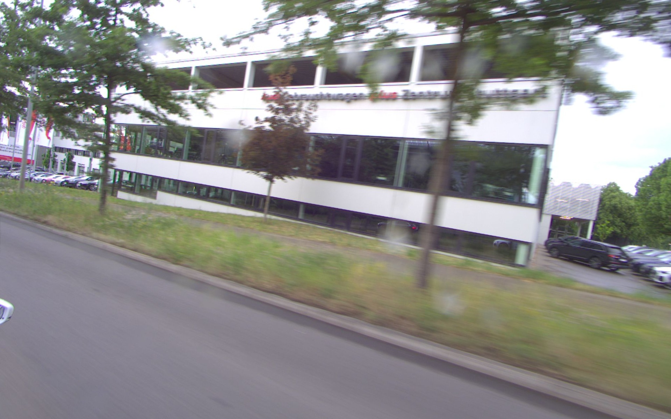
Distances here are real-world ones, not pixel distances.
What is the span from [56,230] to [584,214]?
57771 millimetres

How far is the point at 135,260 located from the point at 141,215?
379 centimetres

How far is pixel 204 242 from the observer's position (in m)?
7.98

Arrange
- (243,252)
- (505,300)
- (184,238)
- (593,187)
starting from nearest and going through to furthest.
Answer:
(505,300)
(243,252)
(184,238)
(593,187)

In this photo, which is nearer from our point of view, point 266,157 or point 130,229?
point 130,229

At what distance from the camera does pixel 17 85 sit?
17083 mm

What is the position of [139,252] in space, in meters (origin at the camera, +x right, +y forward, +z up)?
(-4.54, 7.93, -0.74)

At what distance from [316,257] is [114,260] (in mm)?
4295

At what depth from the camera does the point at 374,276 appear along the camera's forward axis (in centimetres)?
586

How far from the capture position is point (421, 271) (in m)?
6.04

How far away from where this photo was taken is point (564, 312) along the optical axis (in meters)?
5.58

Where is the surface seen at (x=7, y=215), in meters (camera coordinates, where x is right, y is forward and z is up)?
(-11.21, 11.72, 0.12)

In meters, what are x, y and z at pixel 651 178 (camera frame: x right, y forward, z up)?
(55.16, 60.50, 6.79)

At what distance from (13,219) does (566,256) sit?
3012 centimetres

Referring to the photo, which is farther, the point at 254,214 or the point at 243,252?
the point at 254,214

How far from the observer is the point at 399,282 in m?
6.72

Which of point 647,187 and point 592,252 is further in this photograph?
point 647,187

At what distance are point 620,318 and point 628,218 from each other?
92565 mm

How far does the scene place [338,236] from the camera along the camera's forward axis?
633 inches

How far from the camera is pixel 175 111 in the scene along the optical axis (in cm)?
1256

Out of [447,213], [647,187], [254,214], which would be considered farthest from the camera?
[647,187]

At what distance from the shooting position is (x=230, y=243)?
883cm

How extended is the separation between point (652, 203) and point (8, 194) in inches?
3055
